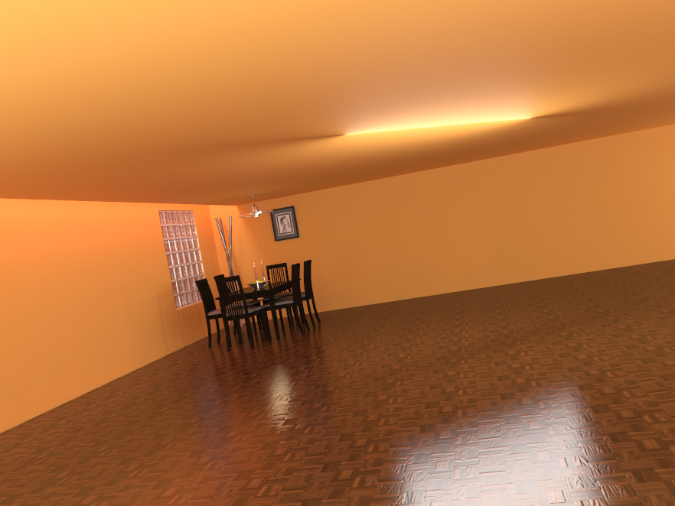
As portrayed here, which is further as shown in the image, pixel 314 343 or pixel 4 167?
pixel 314 343

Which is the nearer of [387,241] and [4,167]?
[4,167]

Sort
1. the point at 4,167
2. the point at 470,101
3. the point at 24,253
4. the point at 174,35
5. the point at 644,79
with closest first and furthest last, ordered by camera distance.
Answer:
the point at 174,35 < the point at 4,167 < the point at 470,101 < the point at 644,79 < the point at 24,253

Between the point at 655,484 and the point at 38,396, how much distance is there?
15.9 feet

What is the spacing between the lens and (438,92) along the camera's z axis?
12.2 feet

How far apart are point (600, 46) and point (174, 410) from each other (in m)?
3.59

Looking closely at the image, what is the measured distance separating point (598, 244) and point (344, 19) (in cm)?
760

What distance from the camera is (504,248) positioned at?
917 centimetres

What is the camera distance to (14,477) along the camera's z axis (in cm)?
381

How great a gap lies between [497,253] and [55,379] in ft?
19.0

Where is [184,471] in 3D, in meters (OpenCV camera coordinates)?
(-0.77, 1.10, 3.39)

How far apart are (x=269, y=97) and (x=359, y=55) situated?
615mm

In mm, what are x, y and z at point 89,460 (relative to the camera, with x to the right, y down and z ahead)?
(-1428, 1199, 3897)

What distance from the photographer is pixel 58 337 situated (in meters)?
5.97

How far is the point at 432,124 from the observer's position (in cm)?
491

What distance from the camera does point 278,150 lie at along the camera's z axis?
4.88 meters

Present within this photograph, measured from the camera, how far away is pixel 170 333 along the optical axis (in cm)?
807

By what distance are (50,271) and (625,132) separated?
23.0 ft

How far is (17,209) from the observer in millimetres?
5718

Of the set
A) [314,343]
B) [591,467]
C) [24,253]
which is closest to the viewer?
[591,467]

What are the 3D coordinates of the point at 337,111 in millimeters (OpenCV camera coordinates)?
(-2, -782, 3753)

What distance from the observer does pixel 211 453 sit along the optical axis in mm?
3620

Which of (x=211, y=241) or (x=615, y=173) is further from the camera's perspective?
(x=211, y=241)
